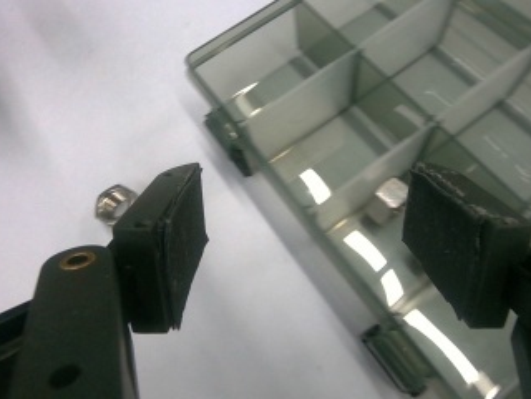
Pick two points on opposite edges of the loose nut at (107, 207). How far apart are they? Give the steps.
Real size ≈ 2.0 cm
Endpoints: (98, 218), (126, 187)
Apparent size = √((126 − 98)² + (218 − 187)²) = 42 px
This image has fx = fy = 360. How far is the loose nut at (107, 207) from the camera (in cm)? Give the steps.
Distance from the camera = focal length × real size ÷ apparent size = 360 × 2.0 ÷ 42 = 17.1 cm
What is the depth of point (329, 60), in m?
0.188
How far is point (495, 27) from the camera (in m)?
0.171
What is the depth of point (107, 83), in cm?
22.6
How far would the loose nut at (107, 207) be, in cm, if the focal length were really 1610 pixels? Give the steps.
Distance from the camera = focal length × real size ÷ apparent size = 1610 × 2.0 ÷ 42 = 76.7 cm
